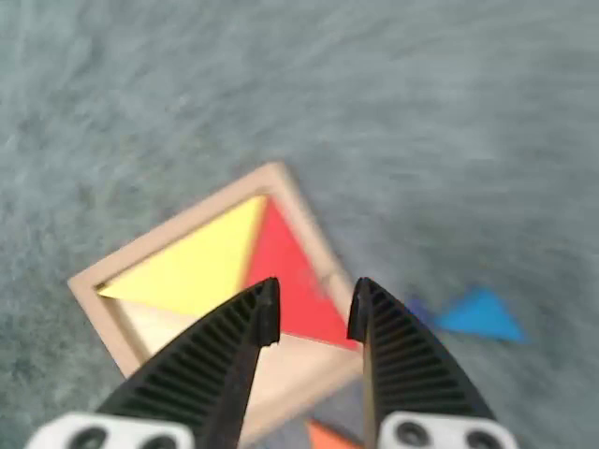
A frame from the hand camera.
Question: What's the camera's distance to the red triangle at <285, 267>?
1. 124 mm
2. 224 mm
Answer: 2

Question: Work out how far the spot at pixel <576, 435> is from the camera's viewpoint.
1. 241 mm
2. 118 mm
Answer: 1

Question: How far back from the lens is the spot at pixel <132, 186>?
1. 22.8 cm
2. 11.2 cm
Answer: 1

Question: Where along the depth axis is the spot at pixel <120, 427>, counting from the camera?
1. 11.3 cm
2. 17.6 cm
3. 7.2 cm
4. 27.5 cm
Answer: 3

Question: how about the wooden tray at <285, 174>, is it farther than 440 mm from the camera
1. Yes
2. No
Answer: 2

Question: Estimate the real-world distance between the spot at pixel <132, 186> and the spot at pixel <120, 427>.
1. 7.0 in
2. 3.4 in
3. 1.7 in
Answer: 1

